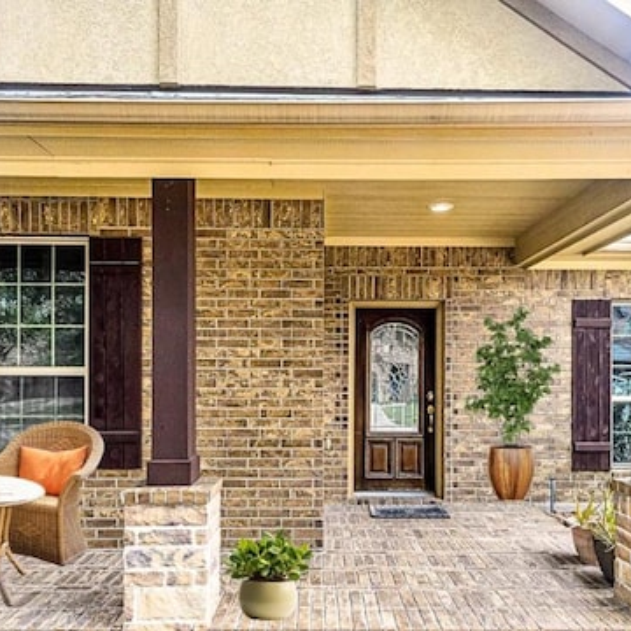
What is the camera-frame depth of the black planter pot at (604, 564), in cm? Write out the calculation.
Edges: (603, 539), (609, 584)
Real size across the line of sight ≈ 29.2 cm
Apparent size = √((609 − 603)² + (584 − 539)²) = 45 px
Focal length ≈ 670 px
Distance = focal length × real size / apparent size = 670 × 29.2 / 45 = 434.8 cm
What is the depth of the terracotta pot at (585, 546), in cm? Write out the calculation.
Edges: (581, 526), (587, 565)
Real size across the line of sight ≈ 27.3 cm
Apparent size = √((587 − 581)² + (565 − 526)²) = 39 px
Distance = focal length × real size / apparent size = 670 × 27.3 / 39 = 469.0 cm
